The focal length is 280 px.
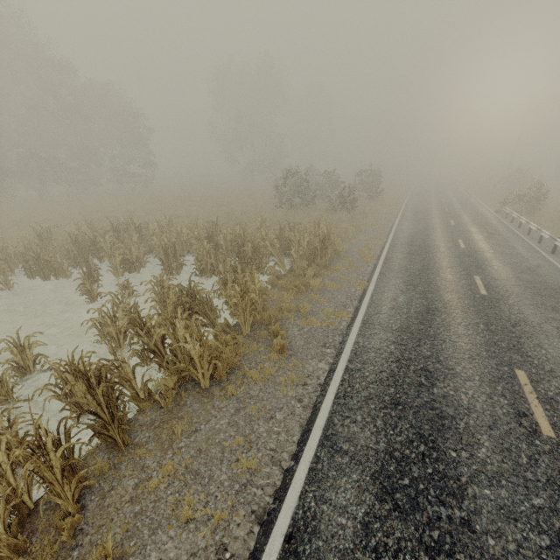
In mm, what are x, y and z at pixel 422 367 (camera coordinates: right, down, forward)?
(3210, 1985, 6320)

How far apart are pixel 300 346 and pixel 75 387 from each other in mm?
5024

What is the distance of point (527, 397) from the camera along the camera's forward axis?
549 centimetres

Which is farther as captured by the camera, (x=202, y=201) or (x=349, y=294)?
(x=202, y=201)

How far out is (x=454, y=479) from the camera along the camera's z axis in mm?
4117

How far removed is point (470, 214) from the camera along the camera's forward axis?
74.6 ft

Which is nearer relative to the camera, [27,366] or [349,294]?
[27,366]

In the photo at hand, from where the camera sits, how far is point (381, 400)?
552 centimetres

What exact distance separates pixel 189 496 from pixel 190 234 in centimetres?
1120

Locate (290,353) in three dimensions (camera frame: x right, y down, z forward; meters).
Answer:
(0.28, 1.87, 7.18)

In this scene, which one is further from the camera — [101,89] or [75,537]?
[101,89]

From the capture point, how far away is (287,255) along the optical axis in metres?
14.8

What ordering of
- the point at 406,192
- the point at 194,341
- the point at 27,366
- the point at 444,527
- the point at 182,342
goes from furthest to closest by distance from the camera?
the point at 406,192, the point at 27,366, the point at 182,342, the point at 194,341, the point at 444,527

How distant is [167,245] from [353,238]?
10621mm

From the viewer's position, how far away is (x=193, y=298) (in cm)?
857

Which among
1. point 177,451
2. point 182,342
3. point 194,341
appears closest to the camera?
point 177,451

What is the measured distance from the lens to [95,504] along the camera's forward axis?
4.06 meters

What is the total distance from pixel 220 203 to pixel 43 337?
21.8 m

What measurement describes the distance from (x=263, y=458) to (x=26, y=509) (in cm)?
352

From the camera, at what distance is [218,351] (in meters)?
6.53
